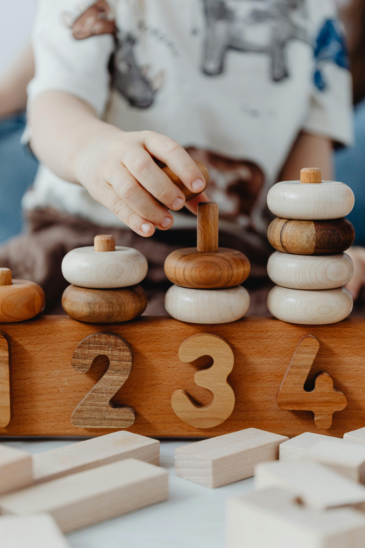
Q1. How wide does the wooden ring with peg on top at 207,257 measure? Measure in centimetres. No need to be exact.
A1. 5

Q2. Need to know how long the brown wooden disc at 311,236 is before moving on. Measure in centimetres. No need to be exact.
A2. 4

Q3. Work out how far the brown wooden disc at 311,236 is from the light wooden plank block at 94,455. Measure in centimetres. No need to be exact.
A3. 15

Q4. Looking at the wooden stacking toy at 310,250, how wide is it? Measure in centimetres. No need to be exact.
A4. 4

Q5. How long does the wooden stacking toy at 310,250 measure from end to end? Measure in centimetres. No need to be exact.
A5. 8

